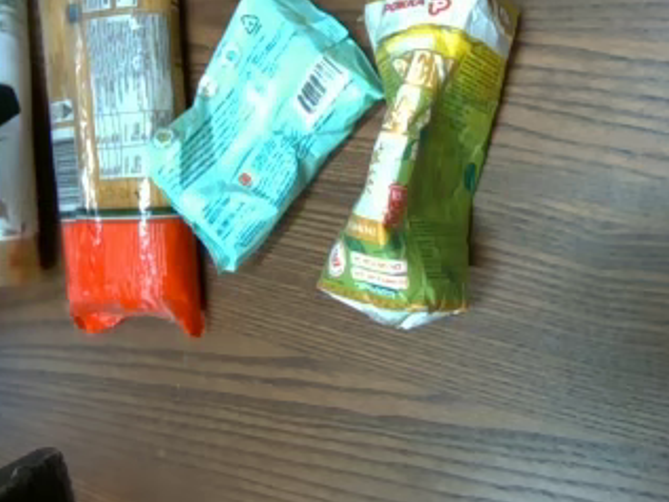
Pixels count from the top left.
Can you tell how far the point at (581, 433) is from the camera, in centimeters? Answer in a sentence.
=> The point at (581, 433) lies at roughly 28.6 cm from the camera.
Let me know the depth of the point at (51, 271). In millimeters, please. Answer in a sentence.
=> The distance between the lens and the point at (51, 271) is 439 mm.
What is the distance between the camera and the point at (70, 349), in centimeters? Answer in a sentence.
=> In camera coordinates, the point at (70, 349) has a depth of 43.8 cm.
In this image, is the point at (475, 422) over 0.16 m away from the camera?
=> yes
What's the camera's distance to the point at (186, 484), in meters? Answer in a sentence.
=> The point at (186, 484) is at a depth of 0.403 m.
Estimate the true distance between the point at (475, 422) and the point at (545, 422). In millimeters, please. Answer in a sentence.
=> The actual distance between the point at (475, 422) and the point at (545, 422) is close to 32 mm.
